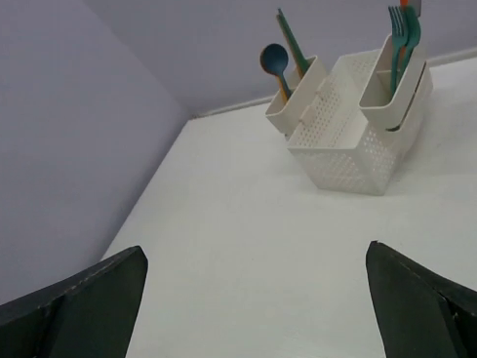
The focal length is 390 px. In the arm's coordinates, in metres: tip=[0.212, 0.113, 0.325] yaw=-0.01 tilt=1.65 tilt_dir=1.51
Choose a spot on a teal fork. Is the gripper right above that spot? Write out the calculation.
Teal fork: pixel (400, 29)
Going straight down, the gripper lands: below the picture
Gap right in the picture: about 0.106 m
Gap up in the picture: about 0.353 m
Picture right, in the arm's axes = (cos(yaw), sin(yaw)) = (cos(-0.01), sin(-0.01)) = (1.000, -0.010)
Picture up, in the arm's axes = (-sin(yaw), cos(yaw)) = (0.010, 1.000)
Move = gap right * picture right + gap up * picture up = 0.106 * (1.000, -0.010) + 0.353 * (0.010, 1.000) = (0.110, 0.352) m
Target = tip + move = (0.212, 0.113) + (0.110, 0.352) = (0.322, 0.465) m
Length of the move = sqrt(0.110^2 + 0.352^2) = 0.369 m
Lined up (within 0.02 m)? 0.369 >= 0.02, so no
